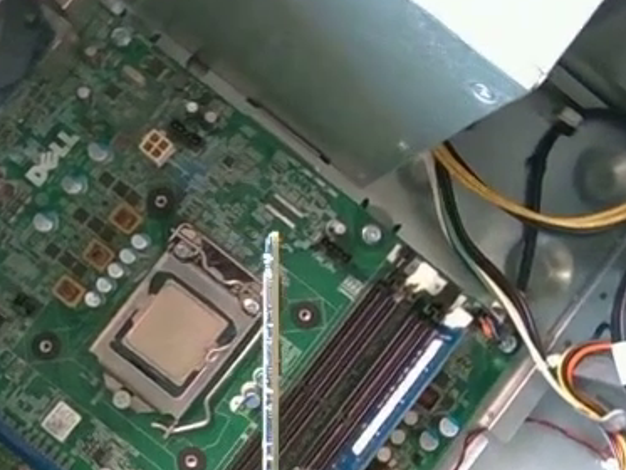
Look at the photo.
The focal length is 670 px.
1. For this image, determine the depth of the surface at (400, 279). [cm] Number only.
27.3
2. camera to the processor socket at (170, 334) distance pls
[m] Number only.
0.260
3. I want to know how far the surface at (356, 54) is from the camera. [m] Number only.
0.183
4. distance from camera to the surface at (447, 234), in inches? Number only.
11.1
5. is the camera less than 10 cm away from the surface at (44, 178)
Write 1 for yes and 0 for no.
0
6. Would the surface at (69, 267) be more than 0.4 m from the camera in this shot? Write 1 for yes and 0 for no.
0
